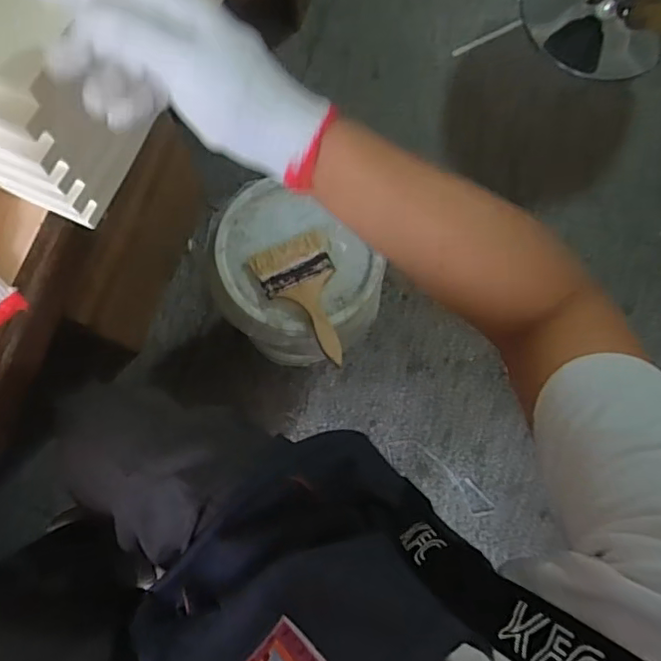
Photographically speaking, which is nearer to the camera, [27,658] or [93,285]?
[27,658]

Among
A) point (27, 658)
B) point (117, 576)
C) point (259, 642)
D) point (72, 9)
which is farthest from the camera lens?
point (117, 576)

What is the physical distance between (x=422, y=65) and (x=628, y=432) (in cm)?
130.0

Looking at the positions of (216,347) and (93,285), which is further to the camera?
(216,347)

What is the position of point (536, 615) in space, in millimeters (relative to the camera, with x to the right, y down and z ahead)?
(85, 118, 253)

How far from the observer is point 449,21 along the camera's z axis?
4.748 ft

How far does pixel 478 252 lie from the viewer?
331 millimetres

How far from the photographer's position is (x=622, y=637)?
8.69 inches

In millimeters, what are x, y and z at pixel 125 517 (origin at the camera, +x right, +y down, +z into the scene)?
(-203, 184, 576)

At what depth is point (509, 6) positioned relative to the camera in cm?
145.2

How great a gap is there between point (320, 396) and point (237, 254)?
1.697ft

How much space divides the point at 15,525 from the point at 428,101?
1.313 meters

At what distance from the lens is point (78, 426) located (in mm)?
570

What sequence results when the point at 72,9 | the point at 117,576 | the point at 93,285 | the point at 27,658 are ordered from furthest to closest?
the point at 93,285 → the point at 117,576 → the point at 27,658 → the point at 72,9

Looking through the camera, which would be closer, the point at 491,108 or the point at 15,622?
the point at 15,622

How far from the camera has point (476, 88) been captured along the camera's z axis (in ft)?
4.604

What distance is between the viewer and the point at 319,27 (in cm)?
145.4

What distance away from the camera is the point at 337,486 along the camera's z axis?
0.554m

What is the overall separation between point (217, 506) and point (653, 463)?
0.405 m

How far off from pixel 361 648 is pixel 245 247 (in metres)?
0.607

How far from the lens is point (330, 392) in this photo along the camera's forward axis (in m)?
1.254

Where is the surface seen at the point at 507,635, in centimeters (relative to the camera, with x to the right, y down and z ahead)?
(7.4, 12.8, 25.6)

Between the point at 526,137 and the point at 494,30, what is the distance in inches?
12.91
